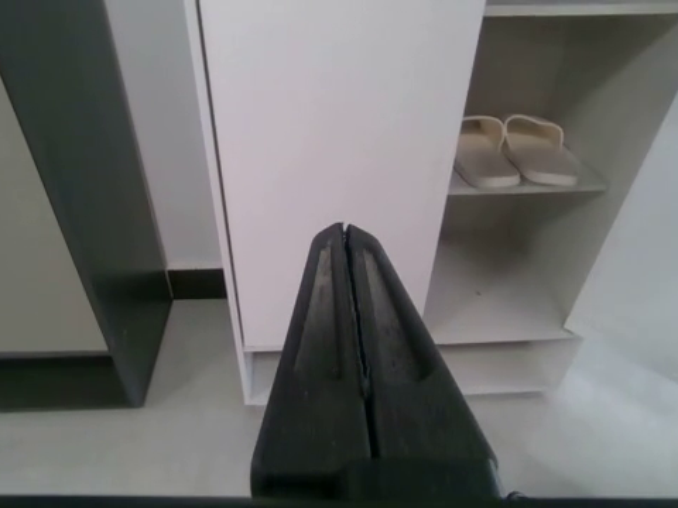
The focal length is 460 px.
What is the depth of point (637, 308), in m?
0.559
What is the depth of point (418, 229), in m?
0.506
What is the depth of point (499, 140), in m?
0.612
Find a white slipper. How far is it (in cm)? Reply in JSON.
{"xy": [537, 153], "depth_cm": 59.9}
